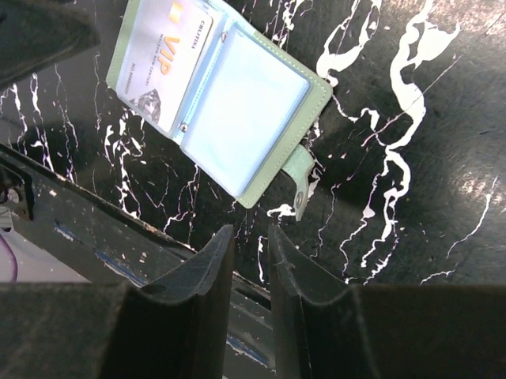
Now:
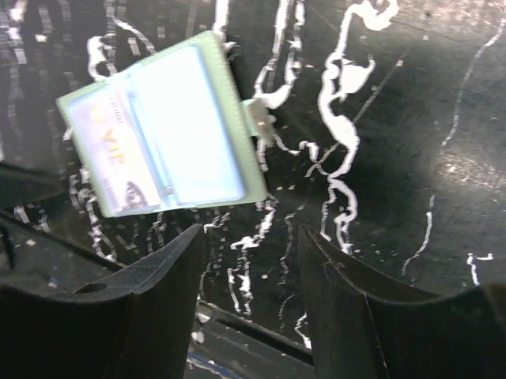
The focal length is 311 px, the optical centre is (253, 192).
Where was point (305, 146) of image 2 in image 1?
[367, 113]
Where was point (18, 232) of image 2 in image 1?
[41, 181]
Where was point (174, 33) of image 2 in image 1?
out of view
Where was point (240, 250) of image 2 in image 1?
[276, 218]
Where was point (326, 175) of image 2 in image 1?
[384, 146]
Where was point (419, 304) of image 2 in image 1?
on the gripper
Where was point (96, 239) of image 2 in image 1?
[123, 194]
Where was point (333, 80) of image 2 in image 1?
[411, 45]
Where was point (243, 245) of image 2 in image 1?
[279, 213]
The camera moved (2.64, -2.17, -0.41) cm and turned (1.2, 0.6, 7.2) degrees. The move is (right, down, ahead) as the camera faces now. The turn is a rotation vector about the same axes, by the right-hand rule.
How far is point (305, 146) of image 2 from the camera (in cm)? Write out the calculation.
Same point in image 1: (367, 113)
Lens distortion: small
Without the rotation = (367, 113) rotated by (-1.2, -0.6, -7.2) degrees = (352, 107)
Disparity in x = 352 - 305 = 47 px
Pixels from centre = 352 - 253 = 99 px
Depth = (focal length * move right - pixels from centre * move ahead) / disparity = (311 * 2.64 - 99 * (-0.41)) / 47 = (821.04 - (-40.59)) / 47 = 861.63 / 47 = 18.3 cm
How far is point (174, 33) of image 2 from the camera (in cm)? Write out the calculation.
Same point in image 1: out of view, so can't triangulate
Depth ~ 18.8 cm
